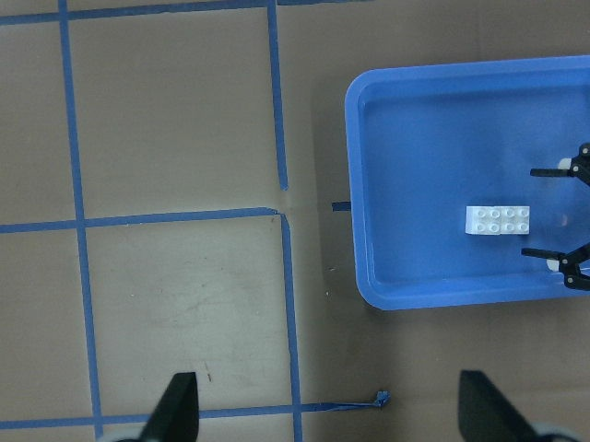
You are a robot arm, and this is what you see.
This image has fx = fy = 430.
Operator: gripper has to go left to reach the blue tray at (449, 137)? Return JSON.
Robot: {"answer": false}
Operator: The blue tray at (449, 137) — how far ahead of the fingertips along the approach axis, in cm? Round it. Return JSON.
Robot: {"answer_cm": 35}
